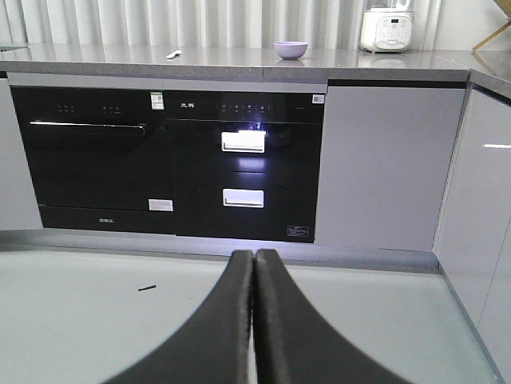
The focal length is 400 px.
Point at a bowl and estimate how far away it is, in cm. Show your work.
Position in the image: (291, 50)
Edge pixels: (275, 50), (306, 50)
Span in the image = 306 − 275 = 31 px
Real span ≈ 11.4 cm
Distance from the camera = focal length × real span / span in the image = 400 × 11.4 / 31 = 147.1 cm
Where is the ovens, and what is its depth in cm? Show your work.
Position in the image: (88, 160)
Edge pixels: (28, 161), (319, 166)
Span in the image = √((319 − 28)² + (166 − 161)²) = 291 px
Real span ≈ 116.2 cm
Distance from the camera = focal length × real span / span in the image = 400 × 116.2 / 291 = 159.7 cm
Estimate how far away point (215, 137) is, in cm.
150.2
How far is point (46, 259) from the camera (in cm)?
173.8
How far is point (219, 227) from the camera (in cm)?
167.1
